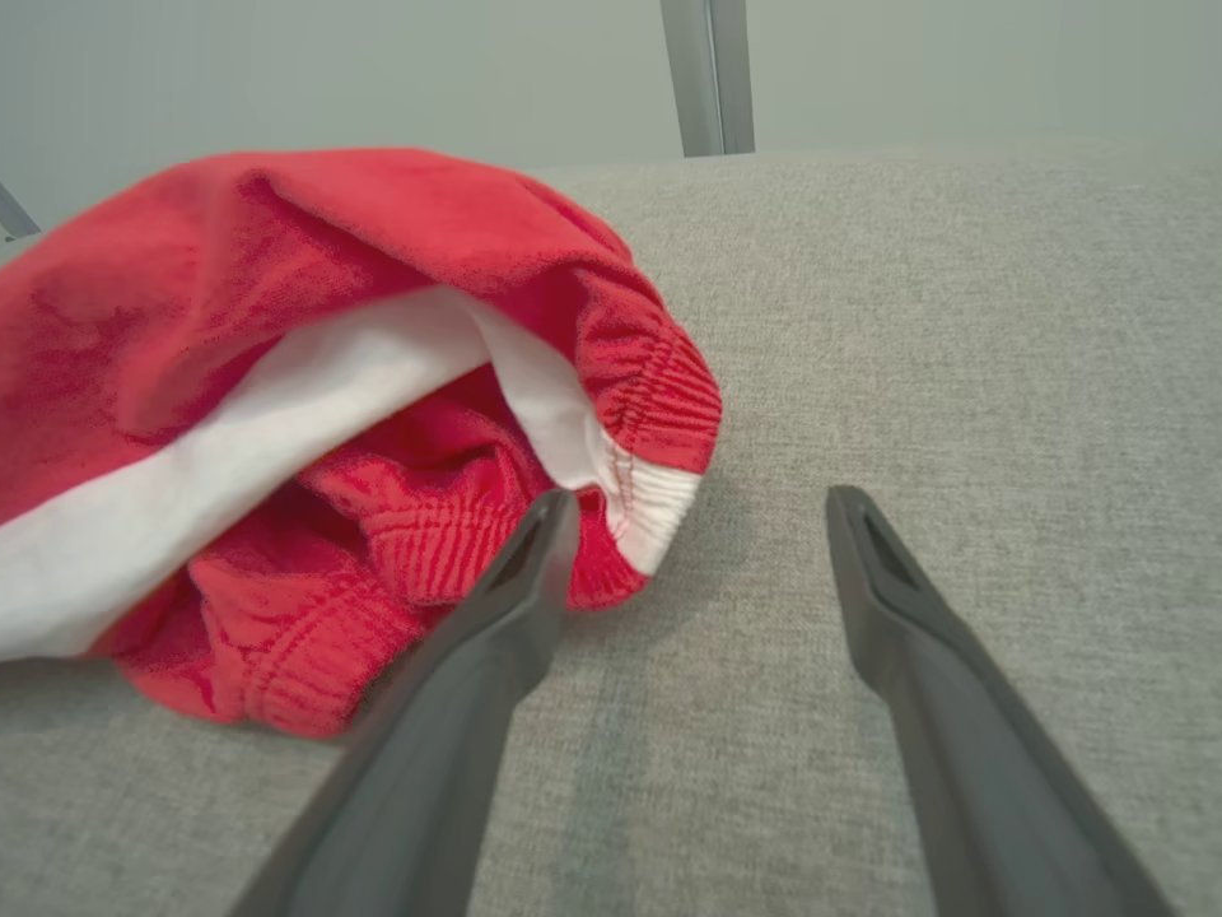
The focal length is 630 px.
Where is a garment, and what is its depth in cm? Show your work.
Pixel: (223, 431)
Endpoints: (289, 155), (294, 732)
Size in pixels = sqrt((294 - 289)^2 + (732 - 155)^2) = 577 px
True size: about 10.1 cm
Depth = focal length * true size / size in pixels = 630 * 10.1 / 577 = 11.0 cm
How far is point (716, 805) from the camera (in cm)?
10.7
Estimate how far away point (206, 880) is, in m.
0.113
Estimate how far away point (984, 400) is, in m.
0.159
